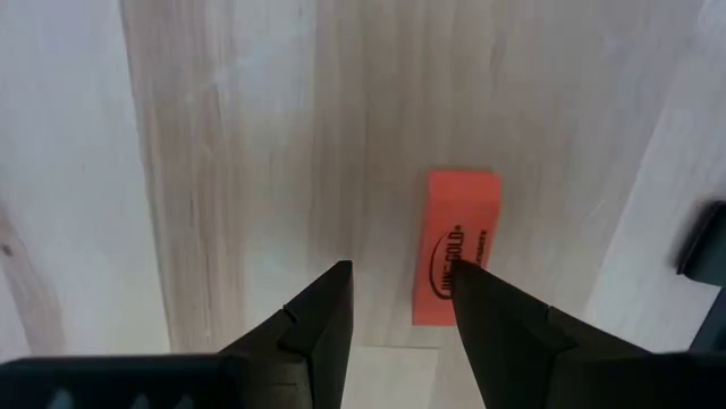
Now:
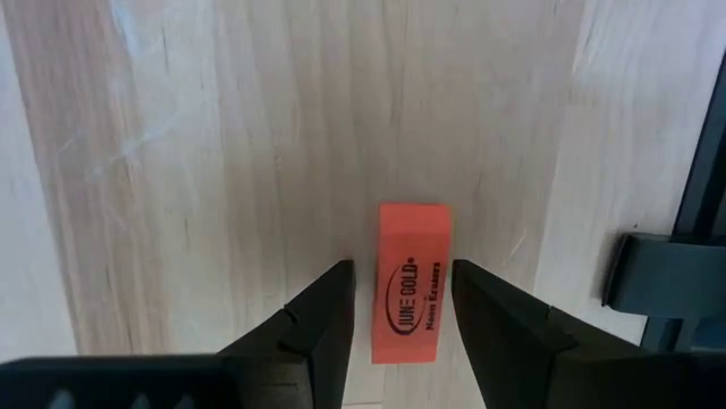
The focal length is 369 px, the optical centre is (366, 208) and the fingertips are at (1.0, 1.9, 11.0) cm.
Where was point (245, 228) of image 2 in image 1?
[328, 169]
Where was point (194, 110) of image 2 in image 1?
[289, 40]
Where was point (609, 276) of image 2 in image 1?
[691, 244]
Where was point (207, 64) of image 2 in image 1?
out of view
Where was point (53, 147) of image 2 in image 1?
[149, 73]
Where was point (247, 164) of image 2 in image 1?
[337, 103]
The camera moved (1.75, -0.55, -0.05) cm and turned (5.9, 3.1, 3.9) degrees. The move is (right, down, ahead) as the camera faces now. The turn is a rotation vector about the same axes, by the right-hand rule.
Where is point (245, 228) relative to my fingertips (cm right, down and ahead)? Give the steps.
In image 1: (328, 169)
Lens distortion: small
With the camera's turn undone = (328, 169) rotated by (-5.9, -3.1, -3.9) degrees = (307, 210)
Shift in x = 307 - 245 = 62 px
Pixels from centre = 307 - 366 = -59 px
Depth = (focal length * move right - pixels from centre * move ahead) / shift = (369 * 1.75 - (-59) * (-0.05)) / 62 = (645.75 - 2.95) / 62 = 642.8 / 62 = 10.4 cm
Right of the camera = (x - centre x) * depth / focal length = (245 - 366) * 10.4 / 369 = -3.4 cm
Down from the camera = (y - centre y) * depth / focal length = (228 - 208) * 10.4 / 369 = 0.6 cm
From the fingertips = (right, down, depth) - fingertips = (-3.4, 0.6, 10.4) - (1.0, 1.9, 11.0) = (-4.4, -1.3, -0.6) cm
Between the fingers? maybe
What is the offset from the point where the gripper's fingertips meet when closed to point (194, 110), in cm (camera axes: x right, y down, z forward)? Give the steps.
In image 1: (289, 40)
Lens distortion: small
With the camera's turn undone = (289, 40) rotated by (-5.9, -3.1, -3.9) degrees = (262, 88)
Shift in x = 262 - 194 = 68 px
Pixels from centre = 262 - 366 = -104 px
Depth = (focal length * move right - pixels from centre * move ahead) / shift = (369 * 1.75 - (-104) * (-0.05)) / 68 = (645.75 - 5.2) / 68 = 640.55 / 68 = 9.4 cm
Right of the camera = (x - centre x) * depth / focal length = (194 - 366) * 9.4 / 369 = -4.4 cm
Down from the camera = (y - centre y) * depth / focal length = (110 - 208) * 9.4 / 369 = -2.5 cm
From the fingertips = (right, down, depth) - fingertips = (-4.4, -2.5, 9.4) - (1.0, 1.9, 11.0) = (-5.4, -4.4, -1.6) cm
Between the fingers? no
